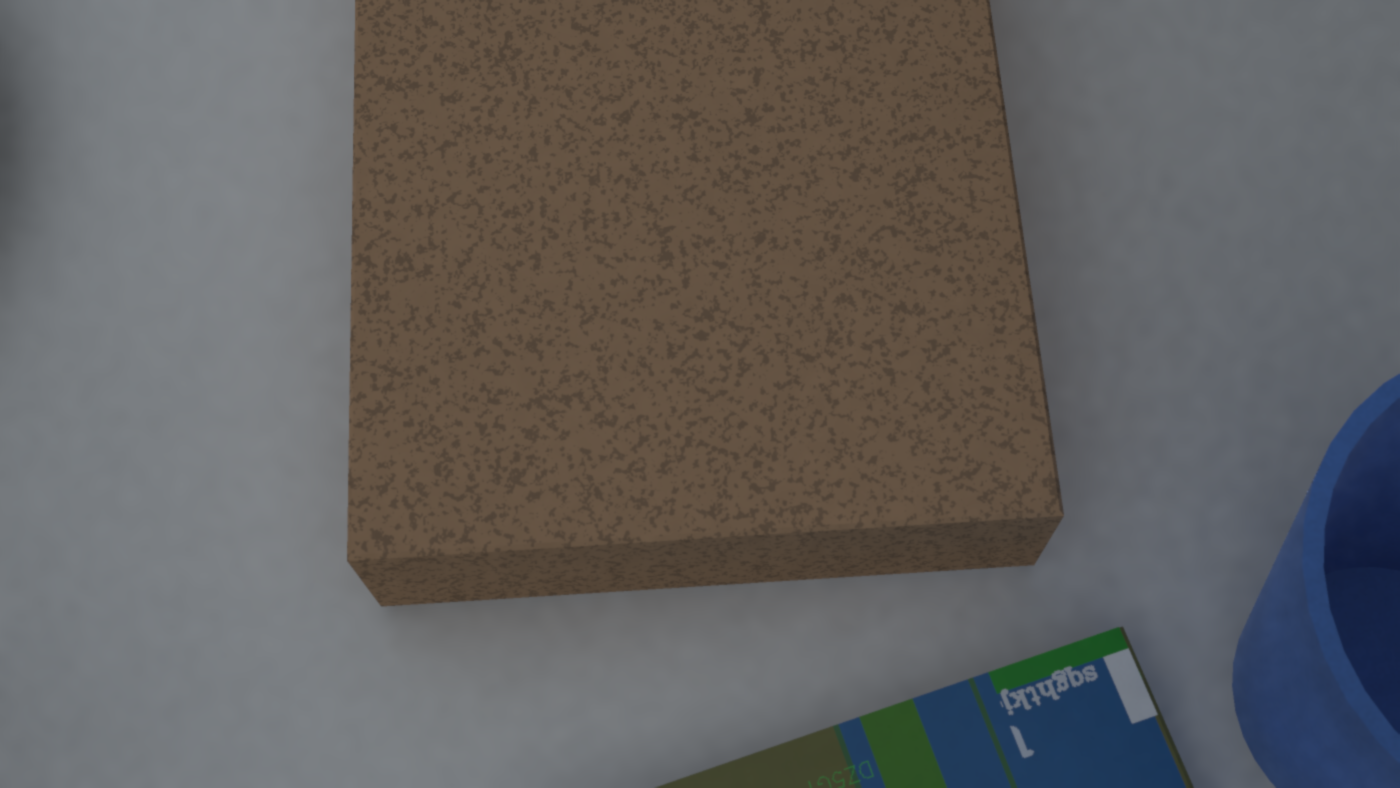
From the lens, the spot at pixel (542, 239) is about 317 millimeters away.
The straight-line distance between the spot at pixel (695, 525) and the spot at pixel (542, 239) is 62 millimeters.
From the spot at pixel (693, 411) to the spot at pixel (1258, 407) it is 116 millimeters.
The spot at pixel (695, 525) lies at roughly 297 millimeters from the camera.
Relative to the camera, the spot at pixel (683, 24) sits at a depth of 334 millimeters.
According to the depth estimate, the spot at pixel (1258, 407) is 338 millimeters from the camera.
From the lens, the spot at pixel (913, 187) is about 320 millimeters away.
